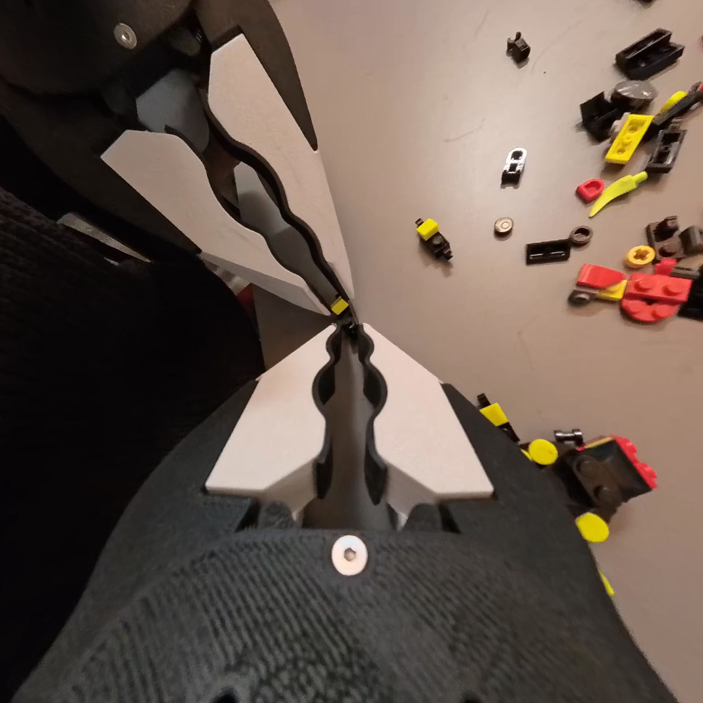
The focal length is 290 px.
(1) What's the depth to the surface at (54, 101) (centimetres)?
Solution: 9.2 centimeters, roughly.
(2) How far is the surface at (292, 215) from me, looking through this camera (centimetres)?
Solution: The camera is 12.2 centimeters from the surface at (292, 215).
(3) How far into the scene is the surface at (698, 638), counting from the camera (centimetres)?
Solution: I'd estimate 9.1 centimeters.
